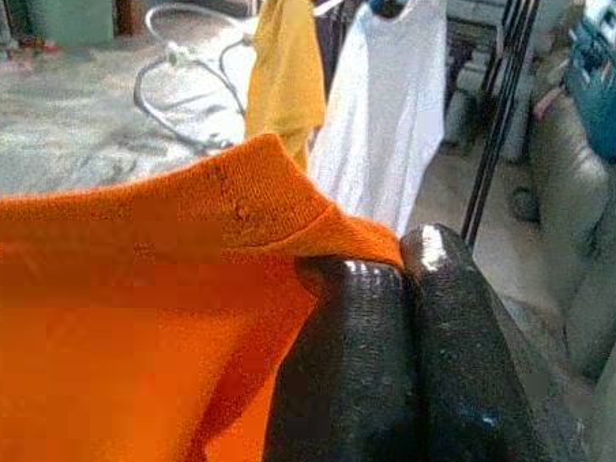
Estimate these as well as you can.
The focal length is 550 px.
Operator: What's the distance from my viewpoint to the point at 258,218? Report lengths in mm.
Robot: 81 millimeters
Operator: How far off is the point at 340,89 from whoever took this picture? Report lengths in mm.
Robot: 824 millimeters
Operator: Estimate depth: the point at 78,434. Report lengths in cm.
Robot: 12 centimeters
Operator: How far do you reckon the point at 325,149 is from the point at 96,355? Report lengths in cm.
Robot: 76 centimeters
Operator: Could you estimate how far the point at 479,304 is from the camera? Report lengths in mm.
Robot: 68 millimeters
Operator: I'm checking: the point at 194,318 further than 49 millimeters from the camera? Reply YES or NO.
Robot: YES
